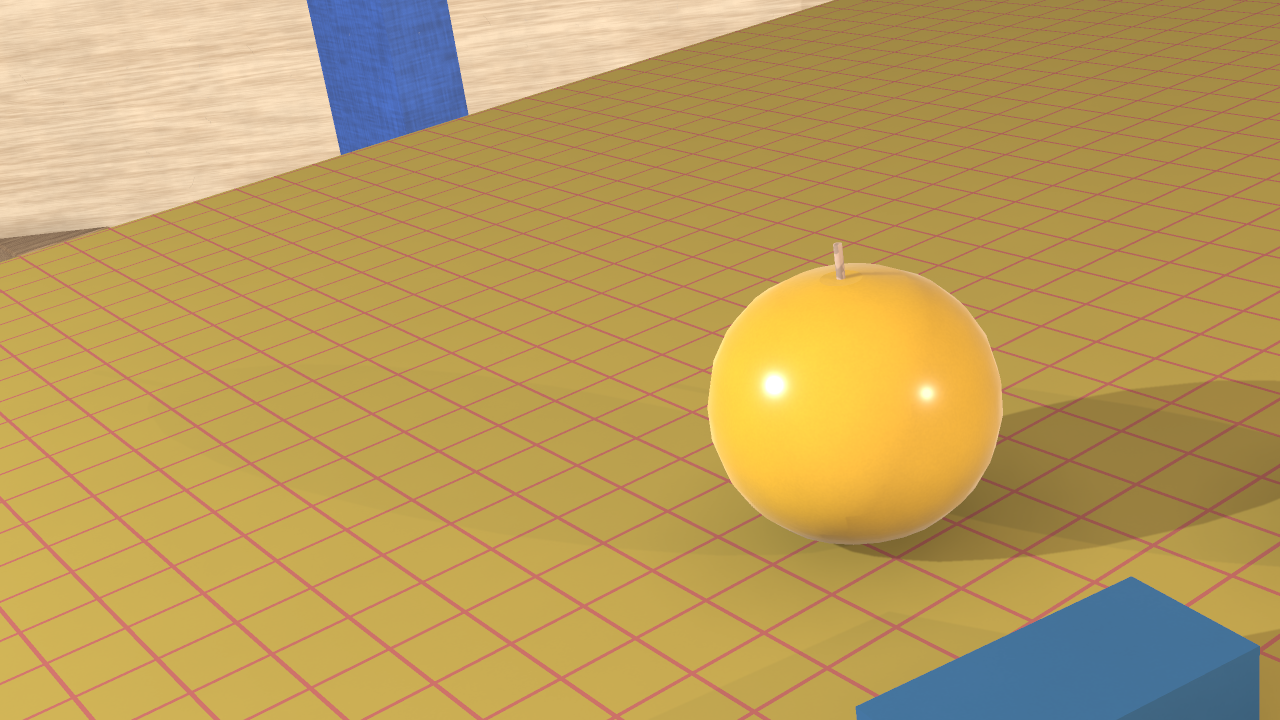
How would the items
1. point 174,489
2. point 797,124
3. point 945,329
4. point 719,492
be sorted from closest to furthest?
1. point 945,329
2. point 719,492
3. point 174,489
4. point 797,124

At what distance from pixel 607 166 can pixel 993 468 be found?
407 mm

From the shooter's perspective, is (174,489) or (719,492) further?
(174,489)

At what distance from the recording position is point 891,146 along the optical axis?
831 millimetres

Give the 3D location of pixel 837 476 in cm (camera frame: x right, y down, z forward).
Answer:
(5.3, 3.1, 43.9)

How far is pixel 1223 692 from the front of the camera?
365 millimetres

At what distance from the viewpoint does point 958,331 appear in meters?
0.449

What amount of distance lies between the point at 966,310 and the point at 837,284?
0.039 m

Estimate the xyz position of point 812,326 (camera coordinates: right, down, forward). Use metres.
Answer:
(0.047, -0.009, 0.444)

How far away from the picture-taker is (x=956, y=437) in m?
0.442

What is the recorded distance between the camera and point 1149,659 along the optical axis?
1.207ft

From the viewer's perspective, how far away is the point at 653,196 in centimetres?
81.1

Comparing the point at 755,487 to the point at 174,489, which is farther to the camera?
the point at 174,489

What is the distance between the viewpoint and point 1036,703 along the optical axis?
1.178 feet

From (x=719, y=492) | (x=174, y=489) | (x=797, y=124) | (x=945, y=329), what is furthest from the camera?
(x=797, y=124)

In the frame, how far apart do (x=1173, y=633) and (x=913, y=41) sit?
70.4 centimetres

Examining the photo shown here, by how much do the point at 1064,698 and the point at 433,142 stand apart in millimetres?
676

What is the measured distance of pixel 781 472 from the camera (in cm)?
44.6

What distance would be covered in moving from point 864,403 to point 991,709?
0.100 m

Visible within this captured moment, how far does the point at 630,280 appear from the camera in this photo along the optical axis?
70.7 centimetres

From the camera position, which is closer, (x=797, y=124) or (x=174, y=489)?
(x=174, y=489)

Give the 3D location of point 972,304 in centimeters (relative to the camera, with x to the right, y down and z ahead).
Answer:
(12.7, -2.1, 62.9)

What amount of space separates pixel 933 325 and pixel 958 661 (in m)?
0.104
